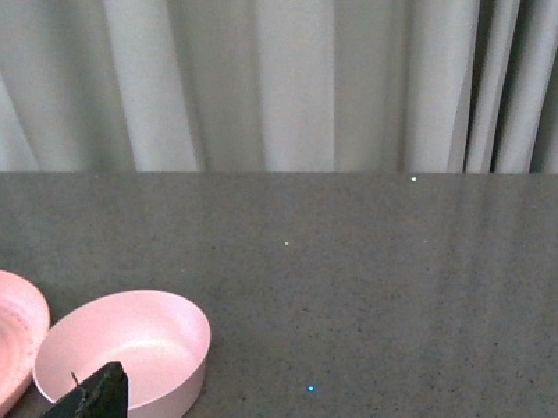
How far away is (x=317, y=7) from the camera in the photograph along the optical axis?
24.15 inches

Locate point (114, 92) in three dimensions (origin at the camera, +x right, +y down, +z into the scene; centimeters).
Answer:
(-20.2, -14.3, 71.1)

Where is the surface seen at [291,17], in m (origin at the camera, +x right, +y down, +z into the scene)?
(0.015, -0.209, 0.625)

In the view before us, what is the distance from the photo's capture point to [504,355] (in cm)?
41.5

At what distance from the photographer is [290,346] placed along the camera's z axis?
0.436 m

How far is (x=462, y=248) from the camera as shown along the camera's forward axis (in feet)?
1.815

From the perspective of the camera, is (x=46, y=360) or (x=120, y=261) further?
(x=120, y=261)

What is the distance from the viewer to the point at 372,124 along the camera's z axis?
2.279 feet

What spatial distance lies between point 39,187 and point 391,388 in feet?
1.708

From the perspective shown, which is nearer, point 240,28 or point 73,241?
point 73,241

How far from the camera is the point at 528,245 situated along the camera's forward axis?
0.555 meters

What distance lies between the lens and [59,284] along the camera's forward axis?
0.522 m

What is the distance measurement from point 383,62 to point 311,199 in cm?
18.1

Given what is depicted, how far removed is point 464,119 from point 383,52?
12.6 centimetres

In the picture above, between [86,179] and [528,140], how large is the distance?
1.828ft

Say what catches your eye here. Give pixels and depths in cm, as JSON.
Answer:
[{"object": "pale curtain", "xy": [324, 38], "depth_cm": 62.9}, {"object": "bowl", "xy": [130, 351], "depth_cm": 43.3}]

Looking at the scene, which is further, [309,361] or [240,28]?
[240,28]

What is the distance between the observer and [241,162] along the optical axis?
2.462 ft
